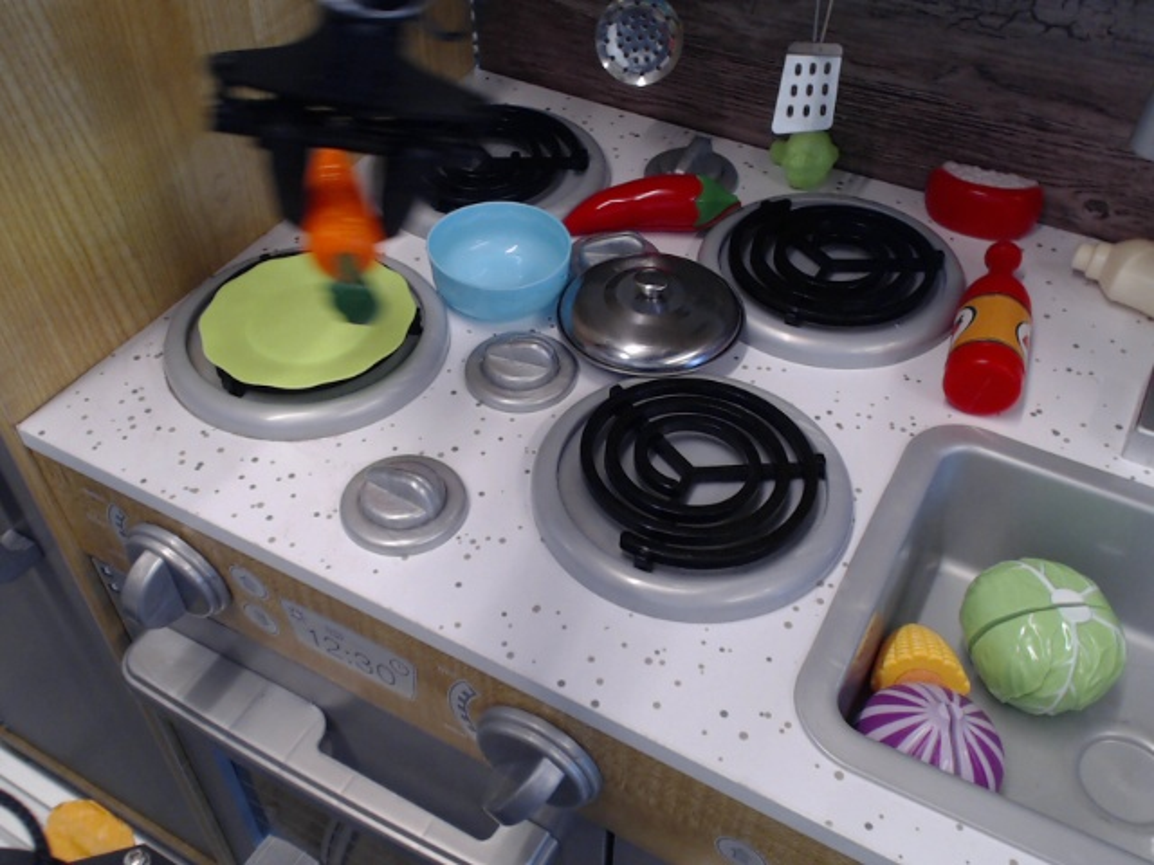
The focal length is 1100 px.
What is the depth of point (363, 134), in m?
0.42
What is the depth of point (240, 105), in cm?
40.5
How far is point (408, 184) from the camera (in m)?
0.43
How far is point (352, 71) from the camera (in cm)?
38.3
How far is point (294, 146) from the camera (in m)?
0.41
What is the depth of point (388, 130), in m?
0.42
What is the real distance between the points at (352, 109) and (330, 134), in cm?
2.3
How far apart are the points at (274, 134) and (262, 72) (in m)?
0.02
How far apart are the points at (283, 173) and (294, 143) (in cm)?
1.6
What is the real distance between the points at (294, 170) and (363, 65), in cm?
5.4
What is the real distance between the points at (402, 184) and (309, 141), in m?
0.04
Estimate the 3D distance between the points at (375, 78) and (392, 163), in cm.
4.2
